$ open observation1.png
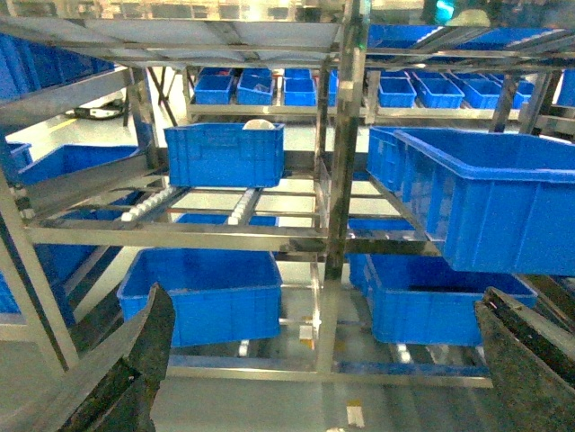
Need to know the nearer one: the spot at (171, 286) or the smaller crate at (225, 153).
the smaller crate at (225, 153)
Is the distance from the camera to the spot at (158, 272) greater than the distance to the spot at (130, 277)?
yes
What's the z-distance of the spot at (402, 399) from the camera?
roughly 117.5 cm
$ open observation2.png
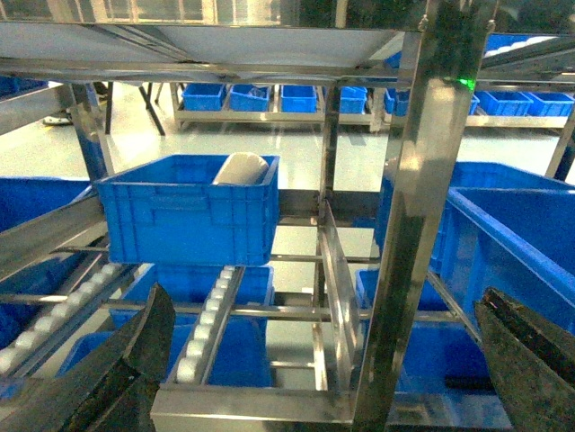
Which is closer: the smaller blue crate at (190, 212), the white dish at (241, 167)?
the smaller blue crate
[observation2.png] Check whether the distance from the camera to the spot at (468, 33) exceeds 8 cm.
yes
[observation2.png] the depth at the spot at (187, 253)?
roughly 69.0 cm
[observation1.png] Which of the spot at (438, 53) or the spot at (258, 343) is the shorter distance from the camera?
the spot at (438, 53)
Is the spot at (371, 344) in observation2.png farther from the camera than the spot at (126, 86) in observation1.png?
no
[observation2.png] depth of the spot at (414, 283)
roughly 29.3 cm
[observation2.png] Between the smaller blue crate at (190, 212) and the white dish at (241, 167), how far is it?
roughly 30.9 cm
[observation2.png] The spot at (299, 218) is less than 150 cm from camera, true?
yes
